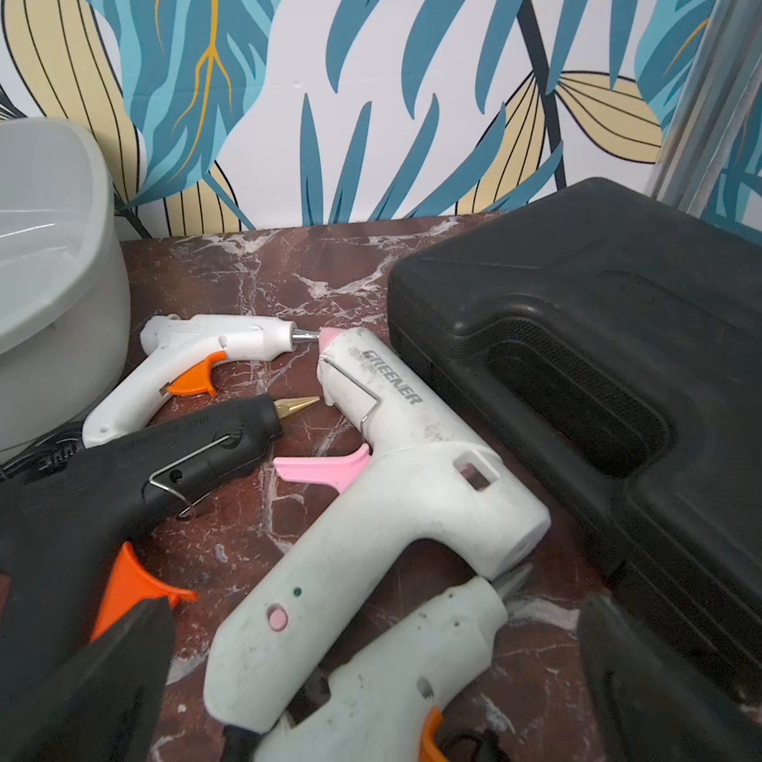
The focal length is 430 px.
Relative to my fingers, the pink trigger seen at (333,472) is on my left.
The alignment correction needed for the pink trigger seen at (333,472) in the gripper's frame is 0.020 metres to the left and 0.044 metres down.
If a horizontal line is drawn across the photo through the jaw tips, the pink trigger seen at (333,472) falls above it.
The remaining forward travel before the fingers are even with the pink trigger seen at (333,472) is 0.104 metres.
